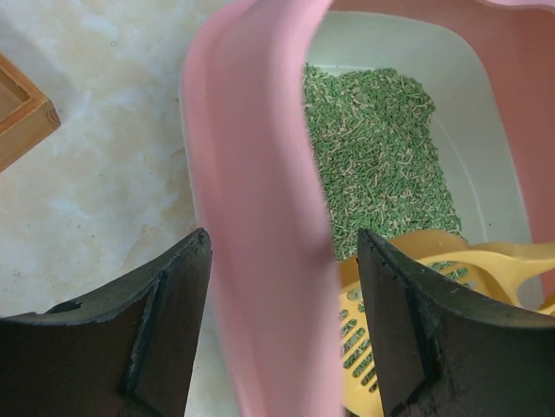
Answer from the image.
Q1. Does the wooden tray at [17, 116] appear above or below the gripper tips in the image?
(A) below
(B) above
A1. (B)

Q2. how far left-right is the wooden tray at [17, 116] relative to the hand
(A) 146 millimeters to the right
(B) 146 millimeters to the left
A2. (B)

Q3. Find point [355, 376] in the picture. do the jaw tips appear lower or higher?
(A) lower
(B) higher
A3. (B)

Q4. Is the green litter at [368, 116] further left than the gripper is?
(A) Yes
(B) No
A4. (B)

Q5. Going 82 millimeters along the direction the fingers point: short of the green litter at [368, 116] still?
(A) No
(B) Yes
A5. (B)

